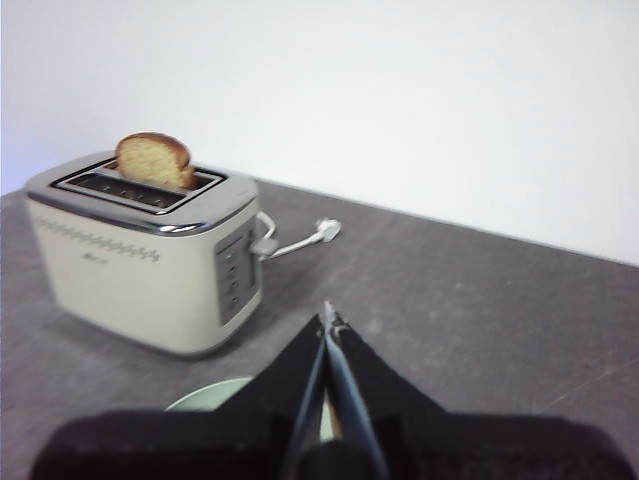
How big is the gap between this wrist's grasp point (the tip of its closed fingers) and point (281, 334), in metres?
0.45

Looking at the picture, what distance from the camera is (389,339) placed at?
56.7 cm

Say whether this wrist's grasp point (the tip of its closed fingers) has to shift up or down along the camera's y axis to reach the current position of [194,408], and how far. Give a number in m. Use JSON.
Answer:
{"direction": "down", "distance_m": 0.140}

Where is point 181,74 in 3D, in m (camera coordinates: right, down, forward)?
(-0.301, -0.338, 0.933)

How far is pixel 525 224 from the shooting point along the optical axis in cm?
78.5

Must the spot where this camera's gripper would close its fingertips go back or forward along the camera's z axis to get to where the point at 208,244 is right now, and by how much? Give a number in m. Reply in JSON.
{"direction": "forward", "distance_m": 0.316}

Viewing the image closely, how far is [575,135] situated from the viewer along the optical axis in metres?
0.69

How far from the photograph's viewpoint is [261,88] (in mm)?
879

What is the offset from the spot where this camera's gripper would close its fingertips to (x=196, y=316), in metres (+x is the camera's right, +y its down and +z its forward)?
(-0.140, 0.057, 0.347)

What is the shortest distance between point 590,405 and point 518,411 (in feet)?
0.27

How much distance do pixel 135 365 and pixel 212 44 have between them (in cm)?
63.2

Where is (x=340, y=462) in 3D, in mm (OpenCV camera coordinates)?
(3, 43, 87)

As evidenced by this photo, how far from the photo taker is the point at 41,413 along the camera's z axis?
44.9 cm

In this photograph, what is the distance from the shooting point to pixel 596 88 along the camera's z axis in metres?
0.65

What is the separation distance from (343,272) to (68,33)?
0.84 metres

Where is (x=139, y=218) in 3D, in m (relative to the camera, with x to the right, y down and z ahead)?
(-0.184, -0.019, 0.442)

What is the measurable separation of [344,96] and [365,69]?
6.2 centimetres

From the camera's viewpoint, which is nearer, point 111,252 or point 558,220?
point 111,252

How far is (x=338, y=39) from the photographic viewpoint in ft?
2.54

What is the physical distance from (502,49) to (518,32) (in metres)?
0.03

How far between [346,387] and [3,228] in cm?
87.5

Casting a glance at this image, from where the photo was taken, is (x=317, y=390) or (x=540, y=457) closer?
(x=540, y=457)

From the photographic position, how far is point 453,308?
0.62 m

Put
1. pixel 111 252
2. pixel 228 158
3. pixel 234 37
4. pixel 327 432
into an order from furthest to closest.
pixel 228 158 > pixel 234 37 > pixel 111 252 > pixel 327 432

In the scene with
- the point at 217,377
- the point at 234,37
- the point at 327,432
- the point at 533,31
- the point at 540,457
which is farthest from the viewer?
the point at 234,37

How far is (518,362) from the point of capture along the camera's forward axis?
0.54 meters

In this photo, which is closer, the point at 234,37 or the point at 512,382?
the point at 512,382
